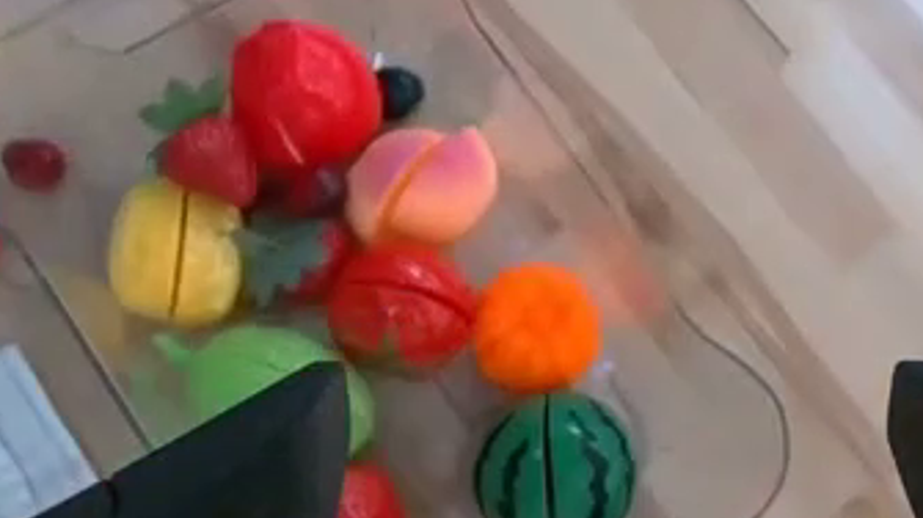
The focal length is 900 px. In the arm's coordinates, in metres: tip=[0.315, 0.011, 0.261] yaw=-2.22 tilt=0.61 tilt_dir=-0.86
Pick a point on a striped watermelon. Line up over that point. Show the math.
Striped watermelon: at (555, 472)
Where the gripper would land: (506, 442)
Error right in the picture ≈ 0.016 m
Error up in the picture ≈ -0.010 m
Picture right, in the arm's axes = (cos(yaw), sin(yaw)) = (cos(-2.22), sin(-2.22)) = (-0.605, -0.797)
Picture up, in the arm's axes = (-sin(yaw), cos(yaw)) = (0.797, -0.605)
Move = error right · picture right + error up · picture up = 0.016 · (-0.605, -0.797) + (-0.010) · (0.797, -0.605) = (-0.018, -0.007) m
Target = tip + move = (0.315, 0.011) + (-0.018, -0.007) = (0.297, 0.004) m
Length of the move = √((-0.018)² + (-0.007)²) = 0.019 m
Lined up already (within 0.02 m)? 0.019 < 0.02, so yes
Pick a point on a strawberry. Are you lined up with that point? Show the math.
Strawberry: at (199, 155)
Where the gripper would land: (506, 442)
Error right in the picture ≈ -0.113 m
Error up in the picture ≈ 0.101 m
Picture right, in the arm's axes = (cos(yaw), sin(yaw)) = (cos(-2.22), sin(-2.22)) = (-0.605, -0.797)
Picture up, in the arm's axes = (-sin(yaw), cos(yaw)) = (0.797, -0.605)
Move = error right · picture right + error up · picture up = -0.113 · (-0.605, -0.797) + 0.101 · (0.797, -0.605) = (0.149, 0.029) m
Target = tip + move = (0.315, 0.011) + (0.149, 0.029) = (0.464, 0.040) m
Length of the move = √(0.149² + 0.029²) = 0.152 m
Lined up (within 0.02 m)? 0.152 ≥ 0.02, so no
